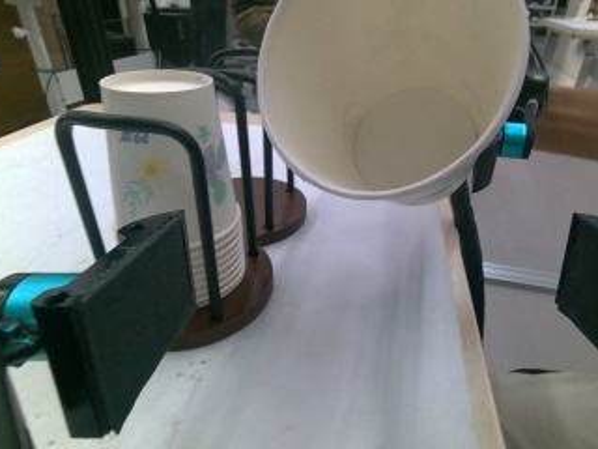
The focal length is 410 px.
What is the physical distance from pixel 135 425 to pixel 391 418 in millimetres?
121

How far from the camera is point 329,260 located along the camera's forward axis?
307mm

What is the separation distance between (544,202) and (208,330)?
1731 millimetres

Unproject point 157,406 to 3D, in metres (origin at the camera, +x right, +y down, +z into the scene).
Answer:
(-0.068, 0.089, 0.204)

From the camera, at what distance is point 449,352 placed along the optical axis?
22.7cm

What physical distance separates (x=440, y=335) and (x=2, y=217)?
36.3 centimetres

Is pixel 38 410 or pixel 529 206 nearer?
pixel 38 410

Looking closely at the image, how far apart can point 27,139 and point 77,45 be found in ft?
3.020

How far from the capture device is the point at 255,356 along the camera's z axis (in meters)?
0.229

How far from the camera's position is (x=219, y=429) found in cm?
19.2

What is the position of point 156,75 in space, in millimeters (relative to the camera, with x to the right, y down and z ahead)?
(-78, -82, 231)

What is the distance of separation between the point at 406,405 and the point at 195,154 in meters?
0.158

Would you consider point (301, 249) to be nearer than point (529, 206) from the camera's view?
Yes

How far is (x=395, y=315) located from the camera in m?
0.255

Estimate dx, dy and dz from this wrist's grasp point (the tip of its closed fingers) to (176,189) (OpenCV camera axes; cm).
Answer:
(-8.1, -2.5, 9.8)

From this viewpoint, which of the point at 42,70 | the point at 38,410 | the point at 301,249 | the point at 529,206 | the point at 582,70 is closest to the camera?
the point at 38,410

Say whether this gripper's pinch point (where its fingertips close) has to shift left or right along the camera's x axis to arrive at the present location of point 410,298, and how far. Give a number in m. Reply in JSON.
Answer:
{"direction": "right", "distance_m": 0.055}

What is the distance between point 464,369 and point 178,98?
0.671ft

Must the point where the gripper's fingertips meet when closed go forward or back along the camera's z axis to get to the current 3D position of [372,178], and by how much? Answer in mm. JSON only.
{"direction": "forward", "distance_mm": 67}

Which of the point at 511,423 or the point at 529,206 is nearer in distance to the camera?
the point at 511,423

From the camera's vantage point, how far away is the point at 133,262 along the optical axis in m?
0.073

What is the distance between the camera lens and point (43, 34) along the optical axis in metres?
2.053

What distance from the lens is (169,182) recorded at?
0.208 m

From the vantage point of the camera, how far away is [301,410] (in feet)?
0.652

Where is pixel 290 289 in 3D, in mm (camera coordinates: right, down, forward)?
(-5, 44, 279)

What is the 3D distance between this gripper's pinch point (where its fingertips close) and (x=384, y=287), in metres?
0.176

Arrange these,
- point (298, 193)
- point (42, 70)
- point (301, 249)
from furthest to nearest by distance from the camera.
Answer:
1. point (42, 70)
2. point (298, 193)
3. point (301, 249)
